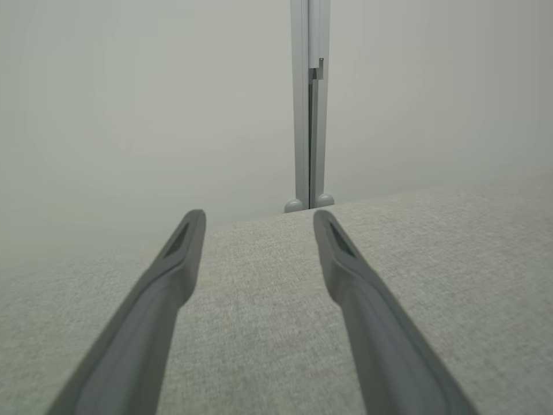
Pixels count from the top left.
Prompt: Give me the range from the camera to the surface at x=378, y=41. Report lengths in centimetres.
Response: about 49.8 cm

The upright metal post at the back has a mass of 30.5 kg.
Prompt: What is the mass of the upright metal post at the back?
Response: The upright metal post has a mass of 30.5 kg.

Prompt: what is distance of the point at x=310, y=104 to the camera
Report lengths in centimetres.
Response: about 51.9 cm

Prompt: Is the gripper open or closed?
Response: The gripper is open.

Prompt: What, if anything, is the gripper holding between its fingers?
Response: The gripper isn't holding anything between its fingers.

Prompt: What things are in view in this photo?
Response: Two gripper fingers, a fabric-like surface, a metal post, a pale backdrop

